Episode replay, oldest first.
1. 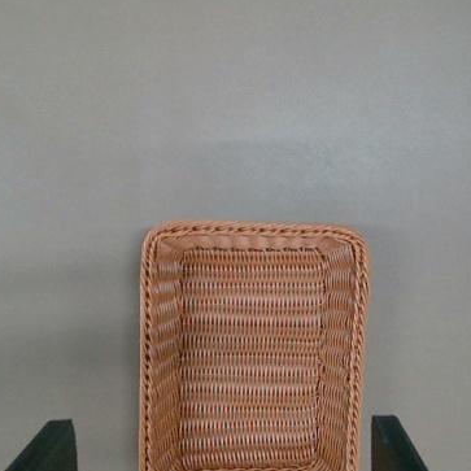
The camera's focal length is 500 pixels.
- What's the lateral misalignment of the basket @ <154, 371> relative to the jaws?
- 99mm left.
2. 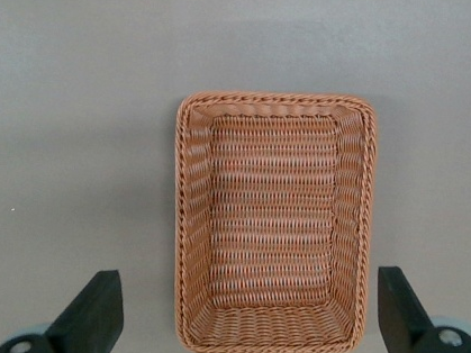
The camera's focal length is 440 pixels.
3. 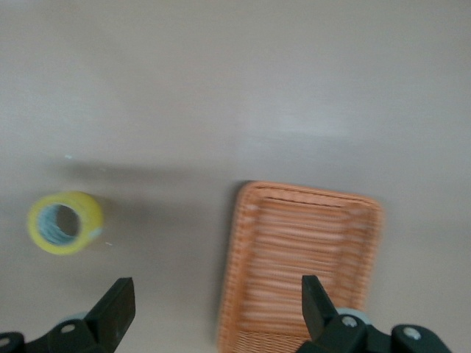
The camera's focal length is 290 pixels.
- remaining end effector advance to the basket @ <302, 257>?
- ~366mm.
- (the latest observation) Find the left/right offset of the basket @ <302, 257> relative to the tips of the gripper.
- 138mm right.
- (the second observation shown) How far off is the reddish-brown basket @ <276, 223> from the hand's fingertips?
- ~443mm.
